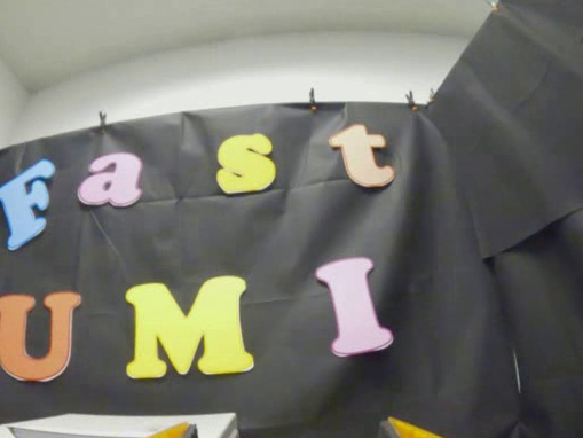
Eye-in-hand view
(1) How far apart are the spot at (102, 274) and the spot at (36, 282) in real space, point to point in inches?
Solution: 8.9 inches
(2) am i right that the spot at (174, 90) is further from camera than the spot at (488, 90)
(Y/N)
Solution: Y
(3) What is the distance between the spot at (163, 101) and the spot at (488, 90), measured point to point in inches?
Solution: 57.2 inches
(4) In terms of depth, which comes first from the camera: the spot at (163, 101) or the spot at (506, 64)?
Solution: the spot at (506, 64)
